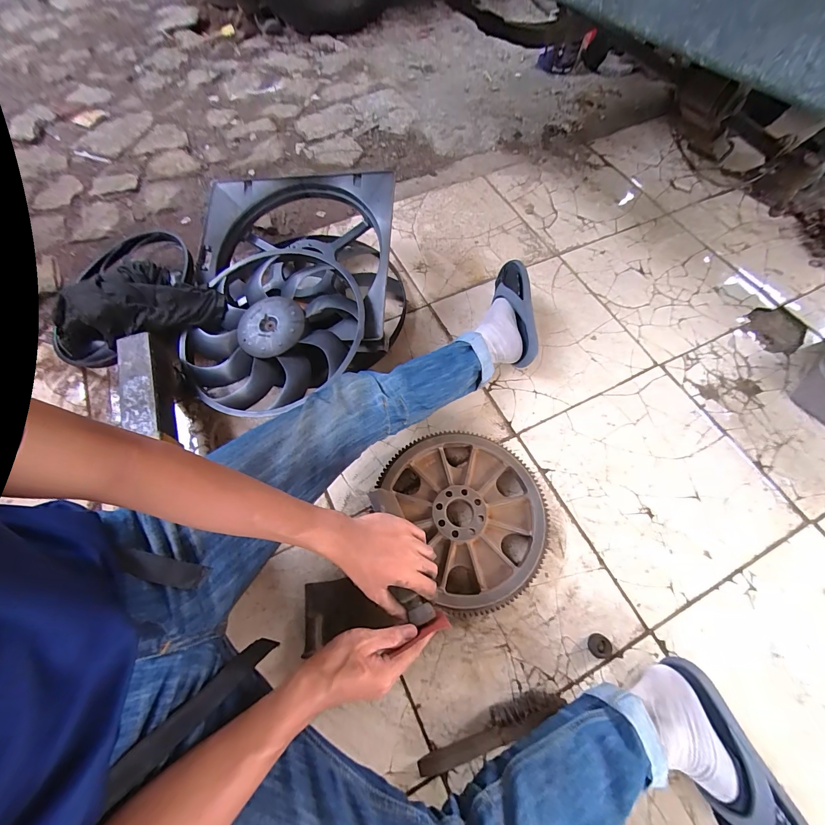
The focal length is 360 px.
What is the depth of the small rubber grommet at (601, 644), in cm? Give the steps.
Edges: (587, 646), (613, 646)
Real span across the line of sight ≈ 4.4 cm
Span in pixels = 613 − 587 = 26 px
Distance from the camera = focal length × real span / span in pixels = 360 × 4.4 / 26 = 60.9 cm
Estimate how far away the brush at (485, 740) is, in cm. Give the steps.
Edges: (417, 768), (565, 699)
Real span across the line of sight ≈ 24.9 cm
Span in pixels = √((565 − 417)² + (768 − 699)²) = 163 px
Distance from the camera = focal length × real span / span in pixels = 360 × 24.9 / 163 = 55.0 cm
